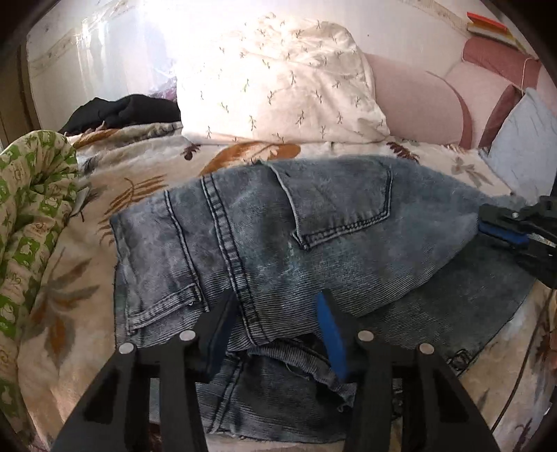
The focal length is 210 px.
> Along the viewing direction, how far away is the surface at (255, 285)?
121mm.
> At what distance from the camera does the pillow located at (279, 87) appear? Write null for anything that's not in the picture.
275mm.
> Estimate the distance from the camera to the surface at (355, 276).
128mm.
